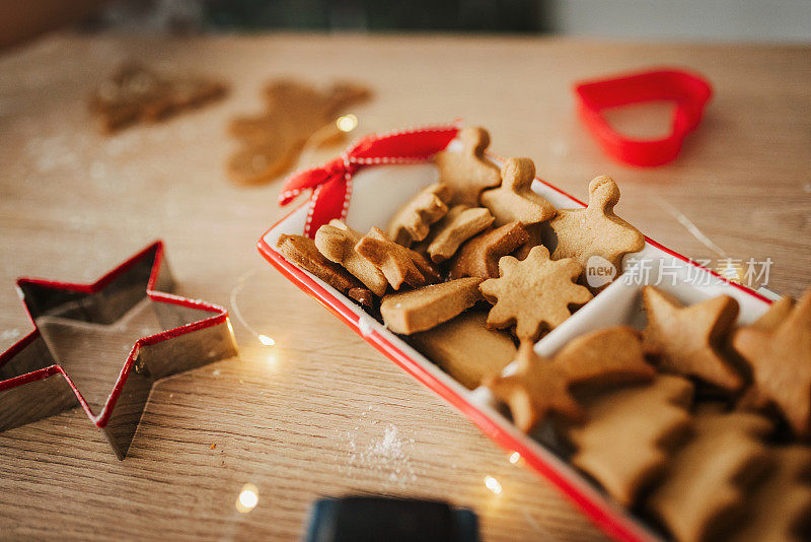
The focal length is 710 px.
Q: Which is the closer of the two, the red ribbon near (356, 158) or the red heart cookie cutter near (638, 93)?
A: the red ribbon
Q: What's the distance between the gingerbread cookie near (286, 127) and the red heart cookie cutter near (638, 93), in centimeters?
A: about 20.4 centimeters
Q: Give me the longest visible dimension of the red heart cookie cutter near (638, 93). Use centimeters.
A: about 7.2 centimeters
